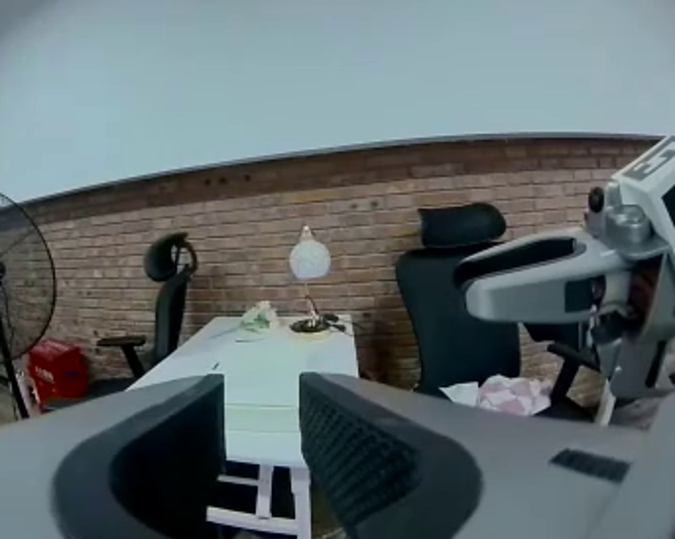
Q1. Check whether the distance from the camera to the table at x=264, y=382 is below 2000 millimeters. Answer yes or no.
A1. Yes

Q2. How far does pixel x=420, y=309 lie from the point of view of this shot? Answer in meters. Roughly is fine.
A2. Its depth is about 1.06 meters.

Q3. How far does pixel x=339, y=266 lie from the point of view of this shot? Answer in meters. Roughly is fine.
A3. Its depth is about 1.28 meters.

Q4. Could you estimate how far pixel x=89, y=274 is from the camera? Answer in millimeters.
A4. 1277 millimeters, roughly.

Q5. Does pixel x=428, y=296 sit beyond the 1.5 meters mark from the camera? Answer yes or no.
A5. No

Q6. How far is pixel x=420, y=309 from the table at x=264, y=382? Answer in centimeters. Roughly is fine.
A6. Around 59 centimeters.

